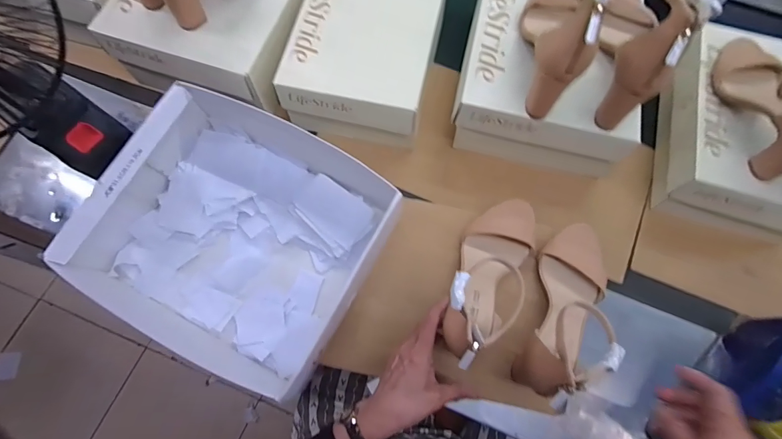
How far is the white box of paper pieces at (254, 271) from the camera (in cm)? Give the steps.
Edge pixels: (107, 166), (349, 305)
True size ≈ 35.4 cm
Apparent size = √((349 - 107)² + (305 - 166)²) = 279 px
Focal length ≈ 380 px
Distance = focal length · true size / apparent size = 380 · 35.4 / 279 = 48.2 cm
